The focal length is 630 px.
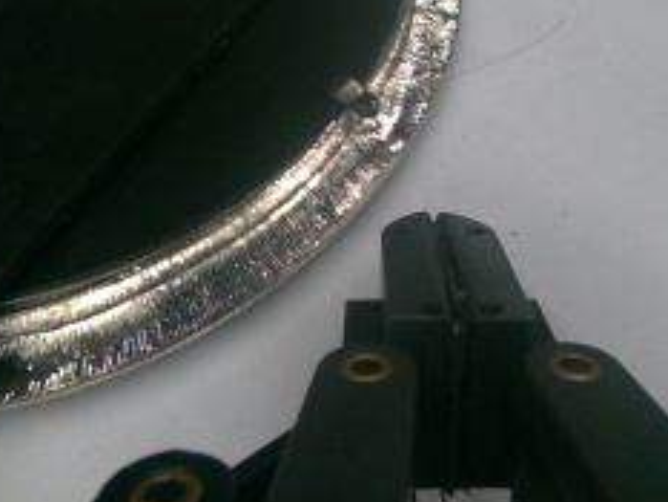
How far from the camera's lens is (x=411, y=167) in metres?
0.130

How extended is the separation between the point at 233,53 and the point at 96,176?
0.040 meters

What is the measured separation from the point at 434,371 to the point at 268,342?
0.142 ft

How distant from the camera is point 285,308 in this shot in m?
0.115

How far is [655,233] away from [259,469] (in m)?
0.096

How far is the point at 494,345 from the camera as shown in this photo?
2.89 inches

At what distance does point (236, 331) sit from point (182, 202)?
0.025m

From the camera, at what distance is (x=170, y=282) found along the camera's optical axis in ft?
0.359

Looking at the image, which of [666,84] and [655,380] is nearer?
[655,380]

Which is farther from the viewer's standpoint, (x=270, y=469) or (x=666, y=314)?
(x=666, y=314)

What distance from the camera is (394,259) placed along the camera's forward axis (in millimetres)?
85

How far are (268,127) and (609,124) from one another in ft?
0.247

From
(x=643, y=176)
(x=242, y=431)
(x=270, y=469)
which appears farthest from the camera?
(x=643, y=176)

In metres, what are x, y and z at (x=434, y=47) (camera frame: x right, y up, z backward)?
(0.022, 0.045, -0.135)

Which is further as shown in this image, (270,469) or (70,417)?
(70,417)

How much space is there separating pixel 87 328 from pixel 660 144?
12.1 centimetres

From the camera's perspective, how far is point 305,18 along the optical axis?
0.138 metres

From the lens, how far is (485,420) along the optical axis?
0.076 metres

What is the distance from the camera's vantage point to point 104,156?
0.120 metres

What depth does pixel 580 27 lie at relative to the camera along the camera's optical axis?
15.0 cm

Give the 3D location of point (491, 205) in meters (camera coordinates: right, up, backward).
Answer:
(0.032, 0.009, -0.125)

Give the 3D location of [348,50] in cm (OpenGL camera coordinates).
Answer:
(0.3, 4.3, -13.2)

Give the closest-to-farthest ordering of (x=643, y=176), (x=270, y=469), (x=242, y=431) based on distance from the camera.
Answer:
(x=270, y=469) < (x=242, y=431) < (x=643, y=176)
